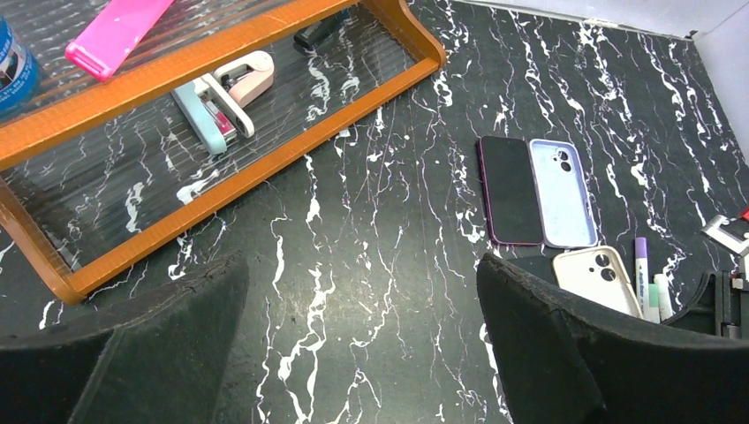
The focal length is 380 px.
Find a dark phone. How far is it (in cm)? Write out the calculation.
Location: (510, 200)
Edge pixels: (500, 137), (517, 244)
Size in the image = sqrt((517 - 500)^2 + (244 - 137)^2) = 108 px
True size ≈ 14.4 cm
Distance from the camera = focal length * true size / size in the image = 380 * 14.4 / 108 = 50.7 cm
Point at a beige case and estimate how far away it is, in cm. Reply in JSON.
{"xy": [581, 265], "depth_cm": 47.4}
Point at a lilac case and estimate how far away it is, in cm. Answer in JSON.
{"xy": [568, 223], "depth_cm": 48.9}
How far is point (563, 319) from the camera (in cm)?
8.5
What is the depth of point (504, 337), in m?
0.120
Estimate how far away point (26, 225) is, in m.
0.316
